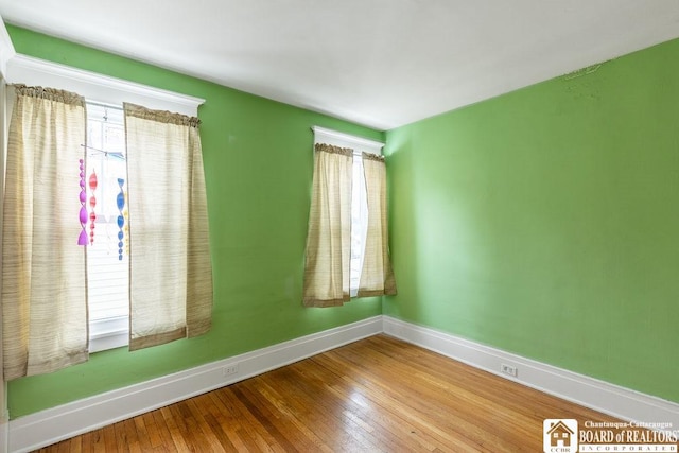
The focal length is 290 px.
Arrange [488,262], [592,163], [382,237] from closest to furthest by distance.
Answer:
[592,163] → [488,262] → [382,237]

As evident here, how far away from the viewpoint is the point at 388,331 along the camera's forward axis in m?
3.63

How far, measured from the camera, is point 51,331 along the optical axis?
5.68 feet

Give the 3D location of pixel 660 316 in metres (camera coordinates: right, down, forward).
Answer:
(2.15, 0.60, 1.91)

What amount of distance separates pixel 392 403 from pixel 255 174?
2240mm

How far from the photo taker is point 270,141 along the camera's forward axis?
8.98ft

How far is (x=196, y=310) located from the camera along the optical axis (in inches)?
88.2

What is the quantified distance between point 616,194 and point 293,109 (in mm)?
2783

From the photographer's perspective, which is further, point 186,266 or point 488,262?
point 488,262

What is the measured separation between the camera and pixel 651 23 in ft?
5.62

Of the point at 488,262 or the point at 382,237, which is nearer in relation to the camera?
the point at 488,262

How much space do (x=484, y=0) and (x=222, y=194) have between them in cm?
221

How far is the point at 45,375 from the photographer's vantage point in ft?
5.89

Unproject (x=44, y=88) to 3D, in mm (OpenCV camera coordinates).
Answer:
(-1808, -844, 1749)

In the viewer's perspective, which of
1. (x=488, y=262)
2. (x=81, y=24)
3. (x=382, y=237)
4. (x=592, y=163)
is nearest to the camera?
(x=81, y=24)

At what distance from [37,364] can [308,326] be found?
6.49ft

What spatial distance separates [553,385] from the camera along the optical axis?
7.61 feet

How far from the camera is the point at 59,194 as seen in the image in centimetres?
177

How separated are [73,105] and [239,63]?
1.10 metres

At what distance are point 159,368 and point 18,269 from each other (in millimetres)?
1086

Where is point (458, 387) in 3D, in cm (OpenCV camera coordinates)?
(101, 137, 242)

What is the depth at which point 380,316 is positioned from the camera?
3703 mm

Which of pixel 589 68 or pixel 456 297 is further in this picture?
pixel 456 297
